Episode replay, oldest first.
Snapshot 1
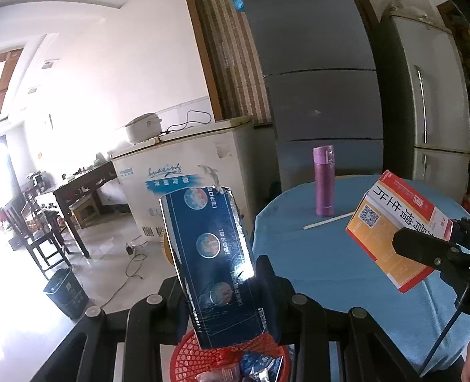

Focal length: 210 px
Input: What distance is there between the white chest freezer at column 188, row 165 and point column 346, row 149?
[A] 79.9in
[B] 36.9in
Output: [B]
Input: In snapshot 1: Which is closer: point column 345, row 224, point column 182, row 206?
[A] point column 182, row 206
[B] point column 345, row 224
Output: [A]
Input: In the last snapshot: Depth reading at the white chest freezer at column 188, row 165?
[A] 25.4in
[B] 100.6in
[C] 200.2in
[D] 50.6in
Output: [D]
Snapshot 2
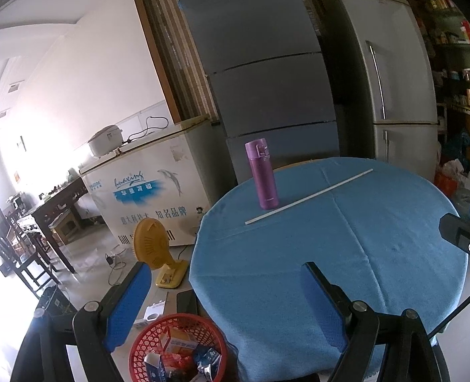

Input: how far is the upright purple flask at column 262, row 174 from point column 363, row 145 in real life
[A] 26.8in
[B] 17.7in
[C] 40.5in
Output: [C]
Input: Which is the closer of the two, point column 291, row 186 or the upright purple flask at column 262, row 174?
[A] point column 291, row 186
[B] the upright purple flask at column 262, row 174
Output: [B]
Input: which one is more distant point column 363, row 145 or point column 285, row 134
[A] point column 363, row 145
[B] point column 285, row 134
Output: [A]
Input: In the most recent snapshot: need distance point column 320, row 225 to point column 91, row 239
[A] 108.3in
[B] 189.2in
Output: [A]
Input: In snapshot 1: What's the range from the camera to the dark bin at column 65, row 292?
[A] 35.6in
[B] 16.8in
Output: [A]
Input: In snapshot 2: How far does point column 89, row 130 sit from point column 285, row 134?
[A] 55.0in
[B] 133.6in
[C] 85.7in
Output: [C]
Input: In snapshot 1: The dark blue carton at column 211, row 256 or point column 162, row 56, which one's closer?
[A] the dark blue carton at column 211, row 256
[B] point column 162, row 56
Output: [A]
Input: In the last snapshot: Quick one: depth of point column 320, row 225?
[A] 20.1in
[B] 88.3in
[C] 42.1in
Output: [A]
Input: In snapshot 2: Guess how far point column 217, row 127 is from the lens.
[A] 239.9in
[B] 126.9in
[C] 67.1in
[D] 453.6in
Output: [C]
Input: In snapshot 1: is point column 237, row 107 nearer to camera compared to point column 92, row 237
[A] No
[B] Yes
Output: [B]
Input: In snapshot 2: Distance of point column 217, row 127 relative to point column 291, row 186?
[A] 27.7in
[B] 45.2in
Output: [B]
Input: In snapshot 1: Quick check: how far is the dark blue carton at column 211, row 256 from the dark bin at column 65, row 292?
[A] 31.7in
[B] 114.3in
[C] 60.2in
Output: [C]
